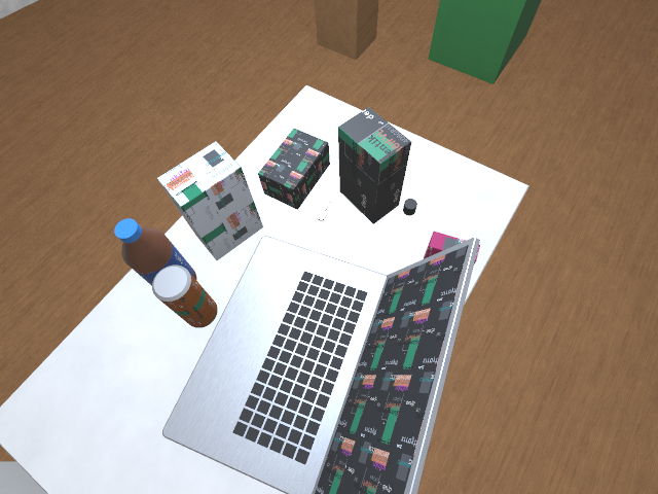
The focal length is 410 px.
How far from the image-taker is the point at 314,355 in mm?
614

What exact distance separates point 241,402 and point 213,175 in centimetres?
32.9

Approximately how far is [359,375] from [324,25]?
197.7cm

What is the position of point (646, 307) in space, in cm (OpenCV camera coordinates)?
(114.4, 21.7, 146.6)

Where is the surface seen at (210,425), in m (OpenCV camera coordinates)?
(-0.168, 0.253, 0.576)

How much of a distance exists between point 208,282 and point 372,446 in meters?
0.381

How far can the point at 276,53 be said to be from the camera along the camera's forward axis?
2.176m

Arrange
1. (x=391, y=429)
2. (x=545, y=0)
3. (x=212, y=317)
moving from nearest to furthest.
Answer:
1. (x=391, y=429)
2. (x=212, y=317)
3. (x=545, y=0)

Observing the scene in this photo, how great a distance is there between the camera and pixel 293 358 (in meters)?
0.613

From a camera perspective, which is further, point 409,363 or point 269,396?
point 269,396

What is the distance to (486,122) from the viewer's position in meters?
1.893

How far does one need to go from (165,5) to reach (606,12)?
2.494m

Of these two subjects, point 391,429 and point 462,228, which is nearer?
point 391,429

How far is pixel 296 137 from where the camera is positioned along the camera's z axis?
74.6 centimetres

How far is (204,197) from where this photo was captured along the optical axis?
572 mm

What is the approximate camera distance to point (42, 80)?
2153 mm

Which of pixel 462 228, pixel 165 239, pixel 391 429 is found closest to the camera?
pixel 391 429

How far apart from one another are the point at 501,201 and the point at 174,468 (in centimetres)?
68.0

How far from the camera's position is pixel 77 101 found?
81.53 inches

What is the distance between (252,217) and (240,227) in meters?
0.027

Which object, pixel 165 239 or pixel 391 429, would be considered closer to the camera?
pixel 391 429

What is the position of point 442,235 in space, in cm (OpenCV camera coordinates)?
(17.2, -1.8, 61.7)

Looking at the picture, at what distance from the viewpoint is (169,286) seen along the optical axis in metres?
0.544
